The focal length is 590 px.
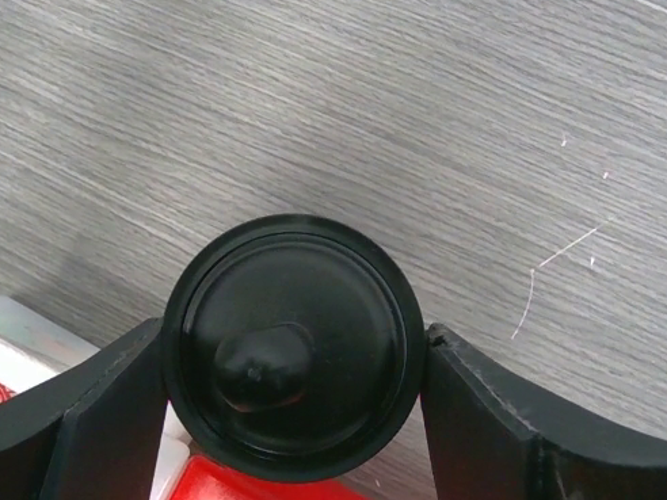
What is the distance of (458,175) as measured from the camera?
0.24 m

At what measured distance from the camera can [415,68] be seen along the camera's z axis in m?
0.25

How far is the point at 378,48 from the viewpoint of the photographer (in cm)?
24.7

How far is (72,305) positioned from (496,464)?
20.7 cm

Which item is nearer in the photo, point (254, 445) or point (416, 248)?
point (254, 445)

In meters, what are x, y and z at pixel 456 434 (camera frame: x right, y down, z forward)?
(0.023, 0.035, 0.112)

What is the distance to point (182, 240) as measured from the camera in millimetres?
244

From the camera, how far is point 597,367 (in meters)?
0.24

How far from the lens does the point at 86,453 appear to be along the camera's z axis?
0.09 metres

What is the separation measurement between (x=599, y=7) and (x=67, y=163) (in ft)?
0.76

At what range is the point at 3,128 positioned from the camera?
24.9 centimetres

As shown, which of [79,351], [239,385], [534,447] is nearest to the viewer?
[534,447]

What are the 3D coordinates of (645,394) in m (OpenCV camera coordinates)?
(0.123, 0.057, 0.236)

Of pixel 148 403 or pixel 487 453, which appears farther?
pixel 148 403

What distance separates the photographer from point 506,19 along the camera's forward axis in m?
0.25

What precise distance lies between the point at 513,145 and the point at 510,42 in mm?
43

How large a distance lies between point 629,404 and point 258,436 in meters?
0.17

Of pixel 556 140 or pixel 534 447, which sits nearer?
pixel 534 447

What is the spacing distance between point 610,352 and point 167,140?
0.20 m

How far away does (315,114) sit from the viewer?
246 millimetres

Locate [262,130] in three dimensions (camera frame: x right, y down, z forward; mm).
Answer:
(-30, -50, 246)

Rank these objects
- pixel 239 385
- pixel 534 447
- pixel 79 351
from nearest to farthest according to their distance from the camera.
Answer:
pixel 534 447, pixel 239 385, pixel 79 351

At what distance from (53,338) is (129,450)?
0.458 feet
